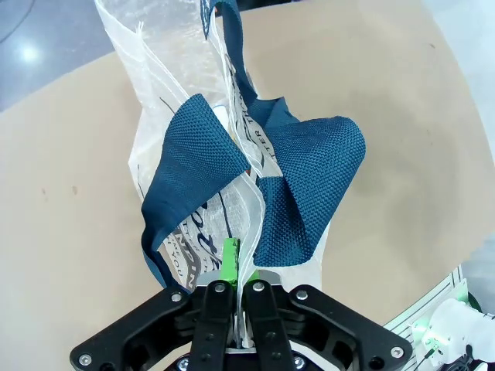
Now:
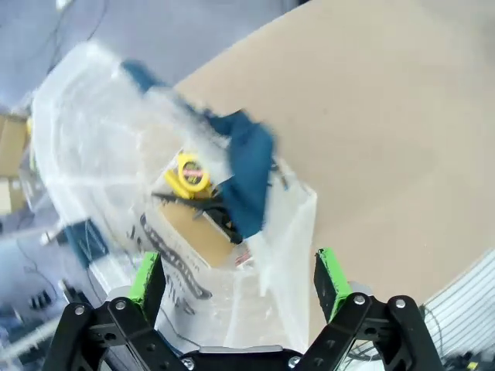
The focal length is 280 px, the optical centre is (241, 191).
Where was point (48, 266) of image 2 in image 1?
out of view
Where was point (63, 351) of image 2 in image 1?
on the gripper
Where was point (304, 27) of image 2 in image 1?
[102, 94]
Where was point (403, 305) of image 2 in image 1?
on the gripper
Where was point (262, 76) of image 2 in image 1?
[42, 146]
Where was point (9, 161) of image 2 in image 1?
out of view
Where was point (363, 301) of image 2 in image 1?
on the gripper
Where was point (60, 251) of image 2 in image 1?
out of view
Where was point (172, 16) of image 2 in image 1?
[82, 40]
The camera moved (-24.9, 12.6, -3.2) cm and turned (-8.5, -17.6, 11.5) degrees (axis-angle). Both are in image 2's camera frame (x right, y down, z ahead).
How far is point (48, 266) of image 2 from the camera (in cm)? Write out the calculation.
In image 1: out of view, so can't triangulate
Depth ≈ 165.6 cm
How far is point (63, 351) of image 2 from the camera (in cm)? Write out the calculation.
In image 1: it moves with the camera, so can't triangulate
Depth ≈ 6.8 cm
